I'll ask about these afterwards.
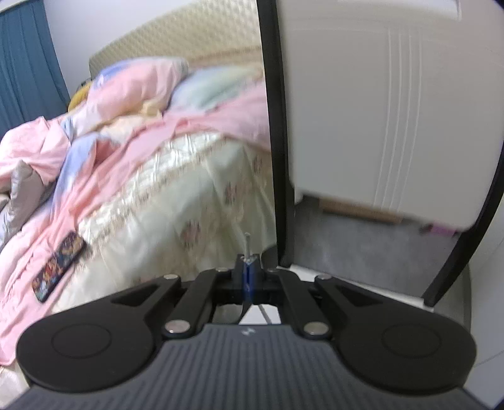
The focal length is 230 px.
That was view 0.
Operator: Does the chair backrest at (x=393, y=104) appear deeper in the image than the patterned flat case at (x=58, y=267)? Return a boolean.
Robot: False
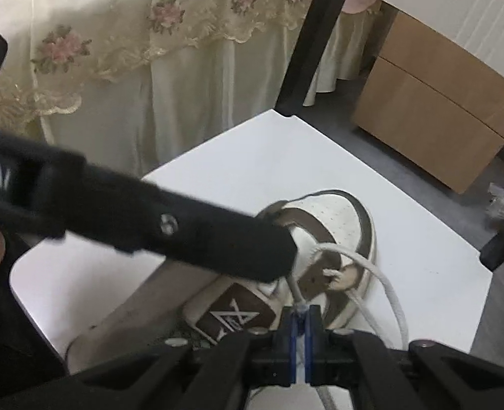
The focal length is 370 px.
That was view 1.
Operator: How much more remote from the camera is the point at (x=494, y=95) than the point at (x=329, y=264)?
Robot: Around 18.9 inches deeper.
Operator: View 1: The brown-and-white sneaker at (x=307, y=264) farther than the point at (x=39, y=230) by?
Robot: 6.4 inches.
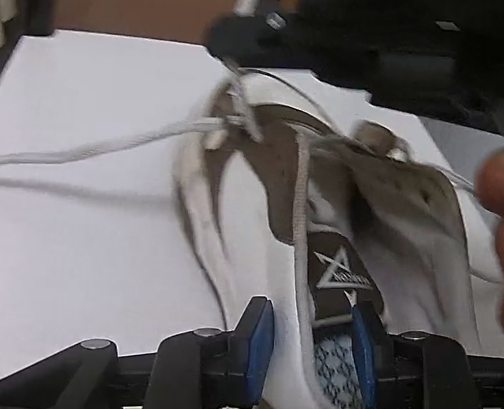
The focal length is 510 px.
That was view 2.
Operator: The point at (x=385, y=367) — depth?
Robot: About 3.6 inches.
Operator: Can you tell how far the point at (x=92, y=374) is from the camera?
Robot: That's 3.3 inches.
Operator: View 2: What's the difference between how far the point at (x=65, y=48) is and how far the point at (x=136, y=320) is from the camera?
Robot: About 5.3 inches further away.
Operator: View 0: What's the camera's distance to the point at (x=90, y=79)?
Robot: Around 63.4 inches.
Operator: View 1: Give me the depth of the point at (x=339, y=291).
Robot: Roughly 9.5 inches.
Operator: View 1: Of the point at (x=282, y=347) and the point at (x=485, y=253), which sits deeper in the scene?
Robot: Farther: the point at (x=485, y=253)
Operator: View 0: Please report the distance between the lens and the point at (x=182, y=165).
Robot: 19.7 inches from the camera.
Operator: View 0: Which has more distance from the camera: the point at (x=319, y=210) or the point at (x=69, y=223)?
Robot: The point at (x=319, y=210) is more distant.
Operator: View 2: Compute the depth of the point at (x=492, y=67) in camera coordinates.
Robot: The camera is 5.0 inches from the point at (x=492, y=67).
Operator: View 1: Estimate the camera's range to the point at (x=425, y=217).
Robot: About 15.4 inches from the camera.
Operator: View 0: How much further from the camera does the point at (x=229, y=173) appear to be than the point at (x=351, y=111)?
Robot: Roughly 12.7 inches.
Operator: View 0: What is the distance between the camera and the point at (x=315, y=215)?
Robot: It's roughly 42.5 inches from the lens.
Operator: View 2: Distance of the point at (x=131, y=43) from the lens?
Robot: It's roughly 15.6 inches from the lens.
